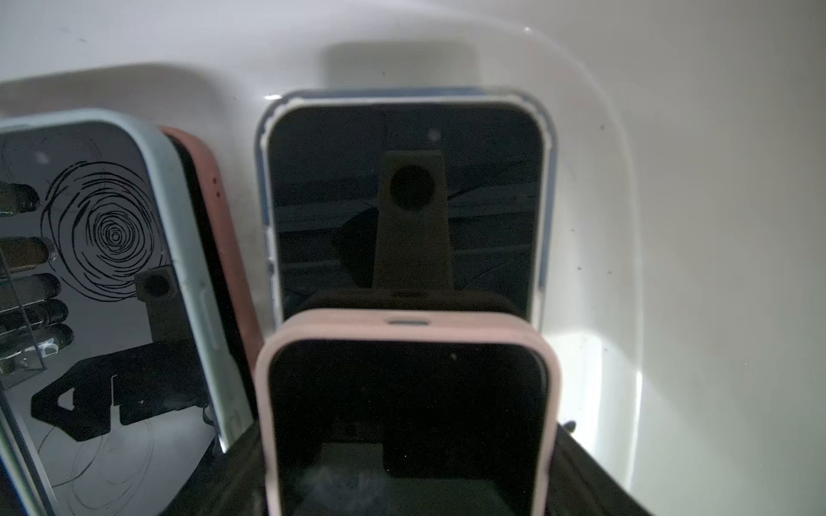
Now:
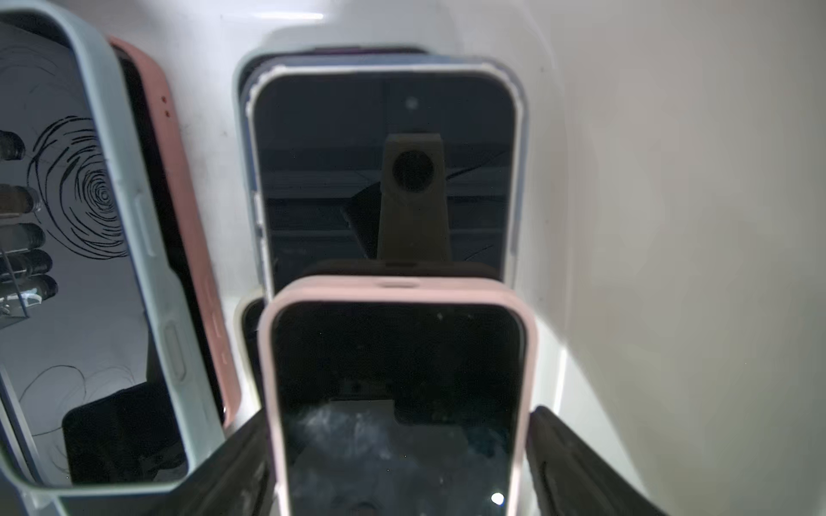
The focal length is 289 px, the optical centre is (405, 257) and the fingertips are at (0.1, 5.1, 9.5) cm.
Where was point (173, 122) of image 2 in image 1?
[223, 200]
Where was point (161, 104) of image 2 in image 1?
[213, 185]
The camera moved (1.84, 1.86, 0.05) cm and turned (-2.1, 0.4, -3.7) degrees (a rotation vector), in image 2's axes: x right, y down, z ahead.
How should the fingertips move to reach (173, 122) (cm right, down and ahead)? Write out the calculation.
Same point in image 1: (223, 200)
Lens distortion: small, but non-square pixels can throw off triangulation
Depth by eye ≈ 10.7 cm
Right of the camera ≈ -8.6 cm
Down from the camera ≈ -4.7 cm
From the fingertips = (right, down, depth) - fingertips = (-8.6, -4.7, 10.7) - (0.1, 5.1, 9.5) = (-8.7, -9.8, 1.2) cm
Between the fingers? no
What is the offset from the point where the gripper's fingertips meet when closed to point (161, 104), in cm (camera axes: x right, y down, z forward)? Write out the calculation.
Same point in image 1: (213, 185)
Lens distortion: small, but non-square pixels can throw off triangulation
Depth by eye ≈ 10.3 cm
Right of the camera ≈ -8.7 cm
Down from the camera ≈ -5.1 cm
From the fingertips = (right, down, depth) - fingertips = (-8.7, -5.1, 10.3) - (0.1, 5.1, 9.5) = (-8.8, -10.2, 0.8) cm
Between the fingers? no
